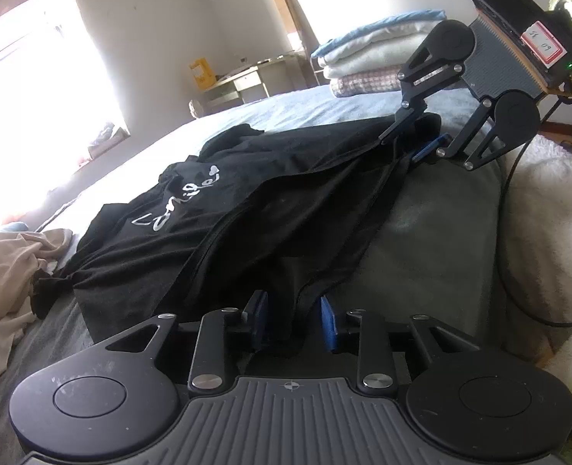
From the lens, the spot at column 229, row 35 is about 219.5cm away.
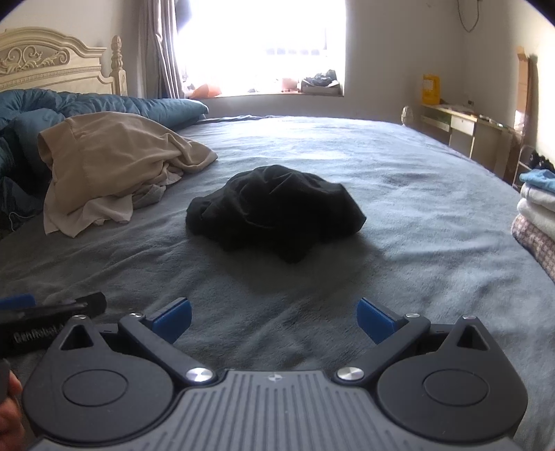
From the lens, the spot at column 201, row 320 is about 24.1cm away.
